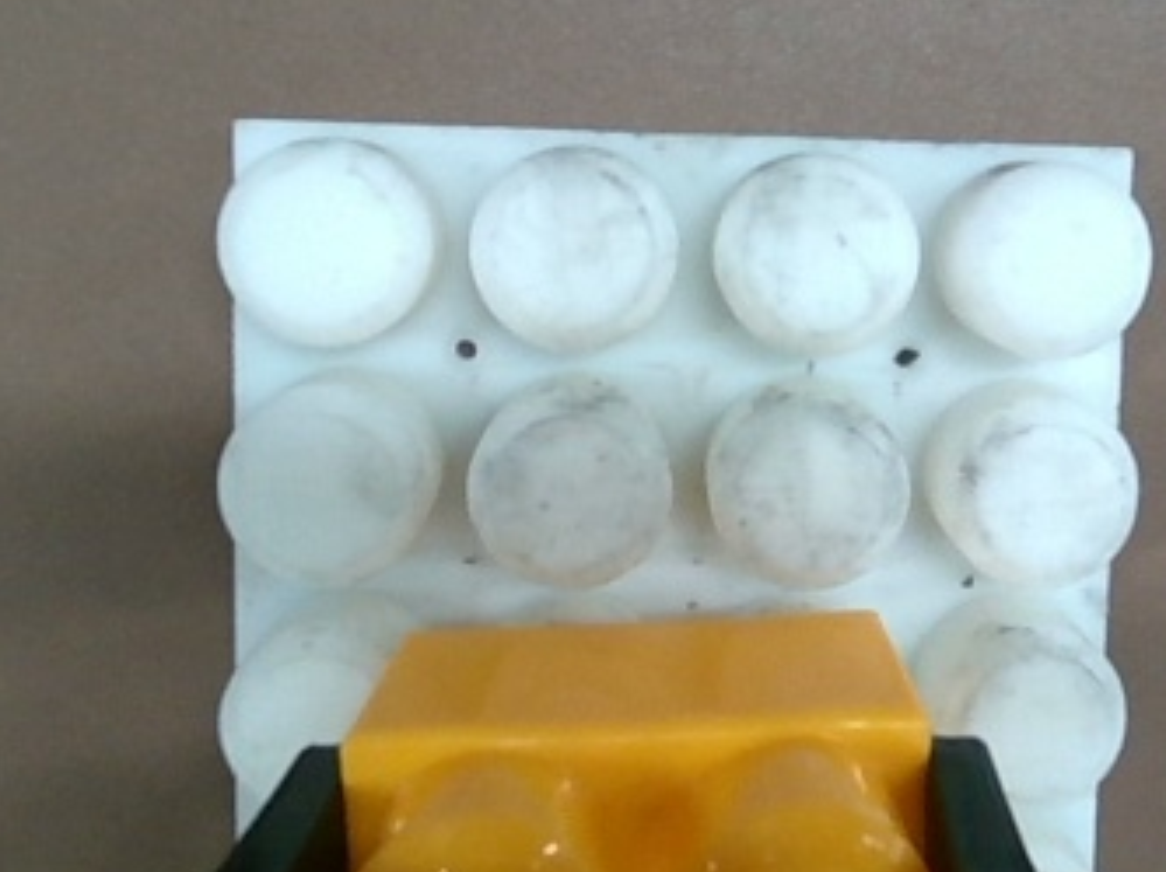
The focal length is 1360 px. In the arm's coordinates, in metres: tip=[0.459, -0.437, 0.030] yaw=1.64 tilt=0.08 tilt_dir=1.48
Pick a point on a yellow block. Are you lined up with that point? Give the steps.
Yellow block: at (639, 849)
Spot straight below the gripper: (647, 801)
Gap right in the picture ≈ -0.001 m
Gap up in the picture ≈ 0.003 m
Picture right, in the arm's axes = (cos(yaw), sin(yaw)) = (cos(1.64), sin(1.64)) = (-0.069, 0.998)
Picture up, in the arm's axes = (-sin(yaw), cos(yaw)) = (-0.998, -0.069)
Move = gap right × picture right + gap up × picture up = -0.001 × (-0.069, 0.998) + 0.003 × (-0.998, -0.069) = (-0.003, -0.001) m
New position = tip + move = (0.459, -0.437) + (-0.003, -0.001) = (0.456, -0.438) m
Distance to move = √((-0.003)² + (-0.001)²) = 0.003 m
Lined up (within 0.02 m)? 0.003 < 0.02, so yes
